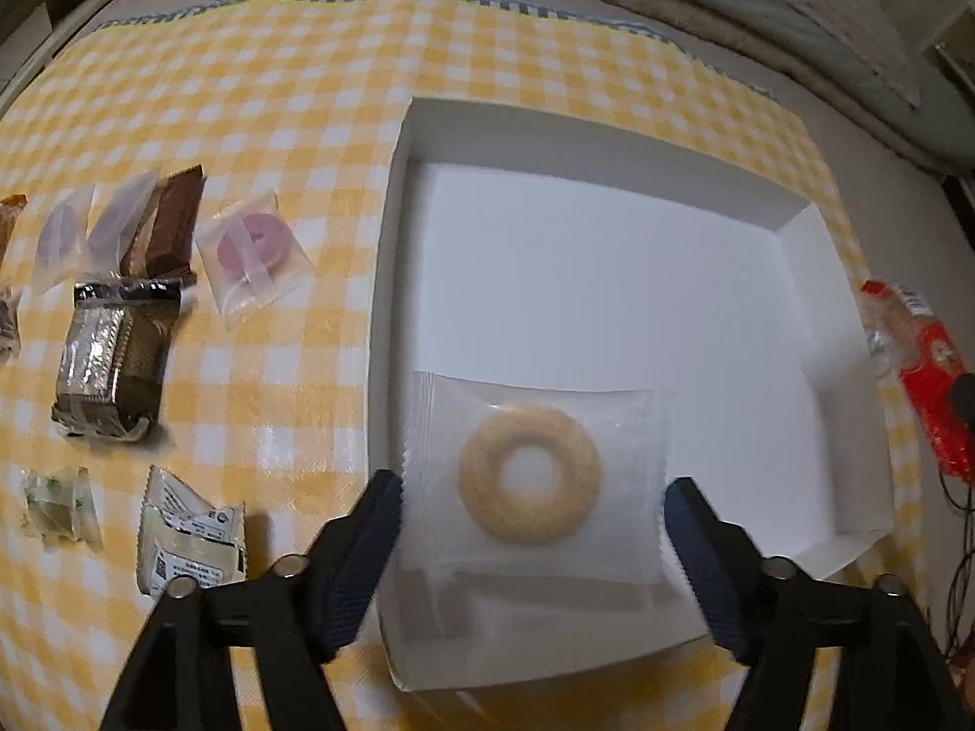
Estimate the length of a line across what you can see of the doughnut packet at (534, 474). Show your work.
Physical span ≈ 9.0 cm
Opposite edges: (529, 575), (540, 389)
Span in the image = √((540 - 529)² + (575 - 389)²) = 186 px
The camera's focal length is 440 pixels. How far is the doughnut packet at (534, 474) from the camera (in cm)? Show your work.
Distance from the camera = focal length × physical span / span in the image = 440 × 9.0 / 186 = 21.3 cm
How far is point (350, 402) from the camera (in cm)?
18.7
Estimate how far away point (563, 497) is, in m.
0.20
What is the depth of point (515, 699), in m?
0.16
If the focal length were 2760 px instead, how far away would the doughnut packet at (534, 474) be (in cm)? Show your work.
Distance from the camera = focal length × physical span / span in the image = 2760 × 9.0 / 186 = 133.5 cm
